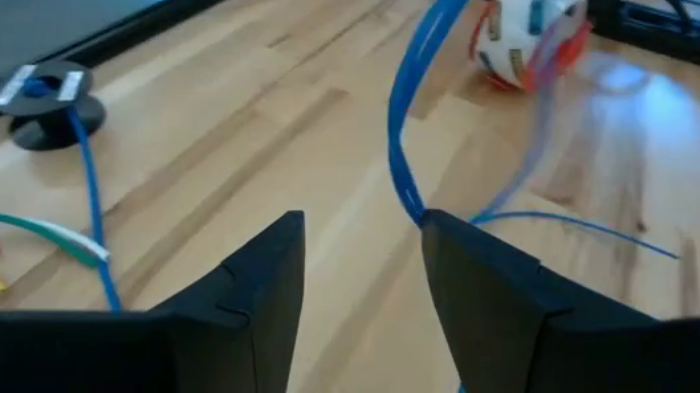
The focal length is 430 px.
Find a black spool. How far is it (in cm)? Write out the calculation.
Position in the image: (47, 89)
Edges: (9, 129), (92, 79)
Apparent size = √((92 − 9)² + (129 − 79)²) = 97 px
Actual size ≈ 7.6 cm
Distance from the camera = focal length × actual size / apparent size = 430 × 7.6 / 97 = 33.7 cm
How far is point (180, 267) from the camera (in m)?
0.25
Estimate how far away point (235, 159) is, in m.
0.32
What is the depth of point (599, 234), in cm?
28.6
